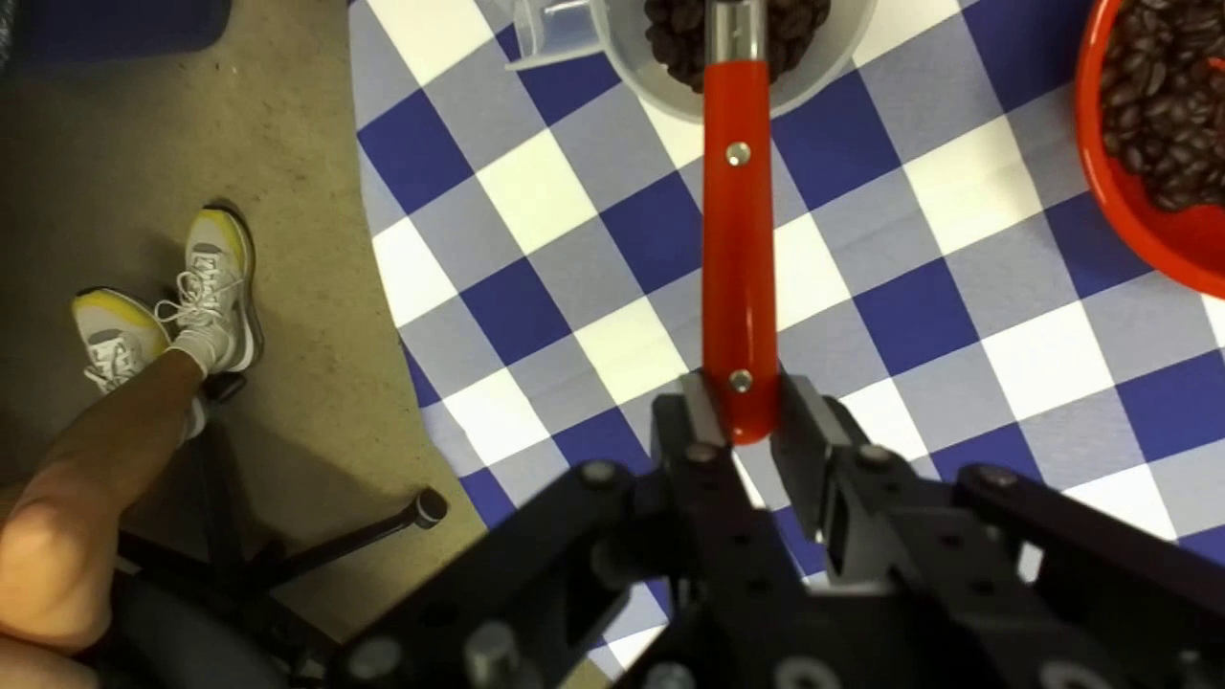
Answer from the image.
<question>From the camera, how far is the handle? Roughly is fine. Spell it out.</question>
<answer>Sixteen centimetres</answer>
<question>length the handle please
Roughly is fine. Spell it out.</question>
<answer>Nine centimetres</answer>
